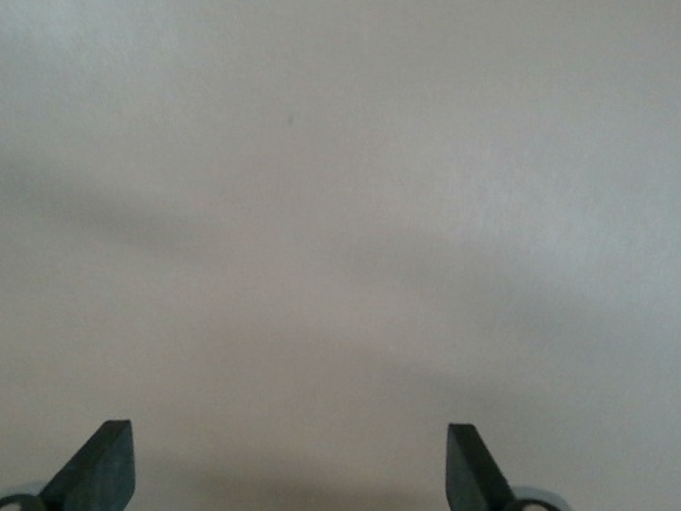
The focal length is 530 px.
<question>I want to know how far pixel <246, 330> is from the camera.</question>
<answer>Pixel <246, 330> appears at a camera distance of 37.7cm.</answer>
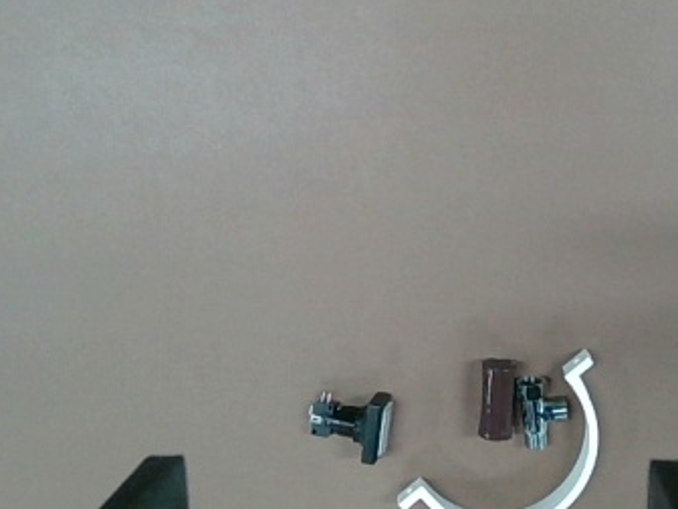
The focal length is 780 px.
<question>I want to know how far pixel <549, 471> is from the camera.</question>
<answer>Pixel <549, 471> appears at a camera distance of 64.8cm.</answer>
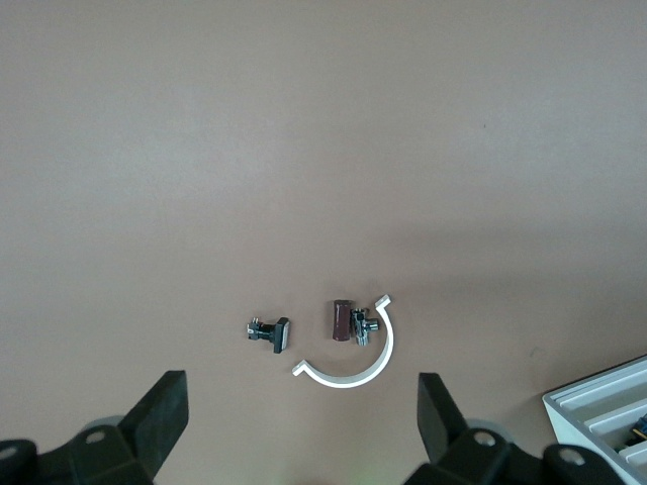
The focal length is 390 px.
<question>I want to know how far pixel <603, 166> is from the camera.</question>
<answer>Pixel <603, 166> appears at a camera distance of 61.2cm.</answer>
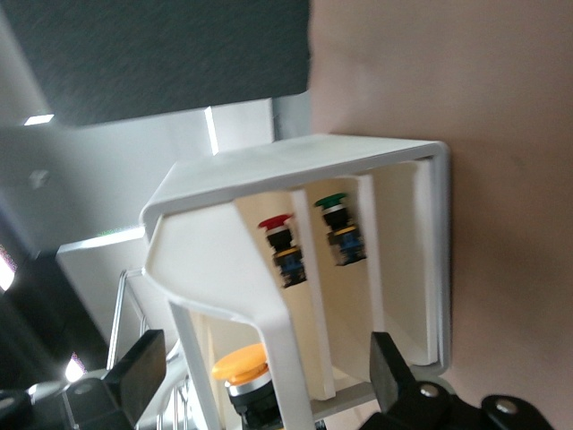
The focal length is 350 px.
<question>I want to know how far pixel <291, 209> is from the camera.</question>
<answer>Pixel <291, 209> appears at a camera distance of 35.8cm.</answer>
